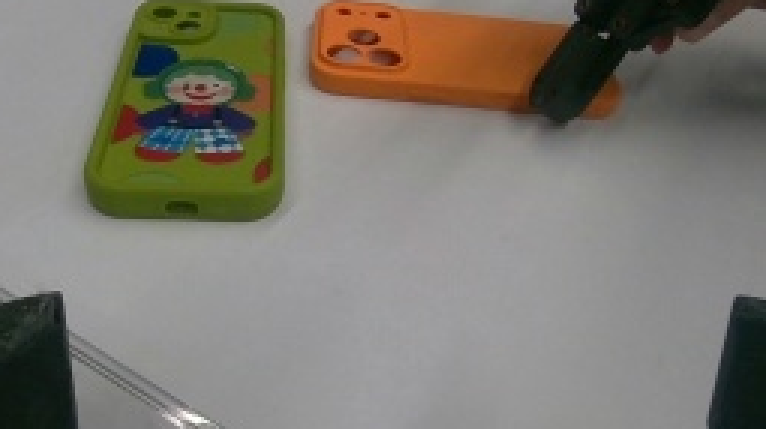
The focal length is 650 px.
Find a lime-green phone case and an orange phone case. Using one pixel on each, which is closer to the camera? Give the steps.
Lime-green phone case: pixel (184, 160), depth ≈ 25.2 cm
Orange phone case: pixel (428, 55), depth ≈ 32.3 cm
Depths: 25.2 < 32.3
Answer: lime-green phone case
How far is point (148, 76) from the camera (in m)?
0.29
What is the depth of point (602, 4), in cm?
28.1
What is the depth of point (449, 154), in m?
0.29
